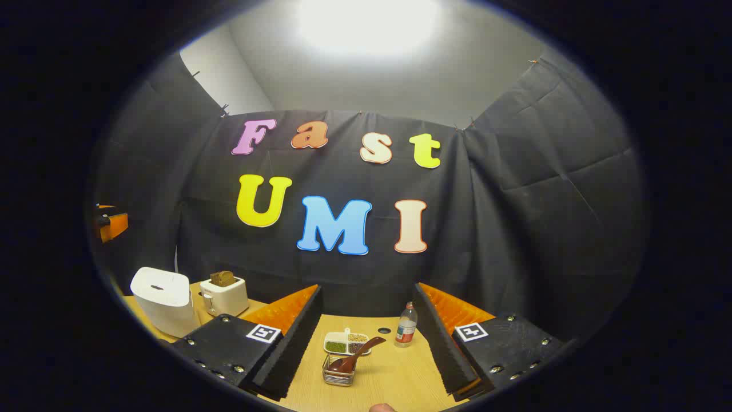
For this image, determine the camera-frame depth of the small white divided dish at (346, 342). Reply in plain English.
In this image, the depth of the small white divided dish at (346, 342) is roughly 47 cm.
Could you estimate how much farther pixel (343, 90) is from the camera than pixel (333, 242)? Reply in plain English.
From the viewpoint, pixel (343, 90) is farther than pixel (333, 242) by approximately 108 cm.
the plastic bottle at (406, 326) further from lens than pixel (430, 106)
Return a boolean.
False
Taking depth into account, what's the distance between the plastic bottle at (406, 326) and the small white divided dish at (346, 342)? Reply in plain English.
The vector from the plastic bottle at (406, 326) to the small white divided dish at (346, 342) has a length of 22 cm.
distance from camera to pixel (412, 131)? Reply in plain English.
Pixel (412, 131) lies at roughly 110 cm from the camera.
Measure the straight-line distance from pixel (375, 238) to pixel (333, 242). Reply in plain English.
Measured point to point, pixel (375, 238) and pixel (333, 242) are 21 cm apart.
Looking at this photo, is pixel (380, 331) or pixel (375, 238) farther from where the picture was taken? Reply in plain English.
Given pixel (380, 331) and pixel (375, 238), the farther one from the lens is pixel (375, 238).
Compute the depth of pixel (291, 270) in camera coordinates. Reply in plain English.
Looking through the camera, pixel (291, 270) is about 81 cm away.
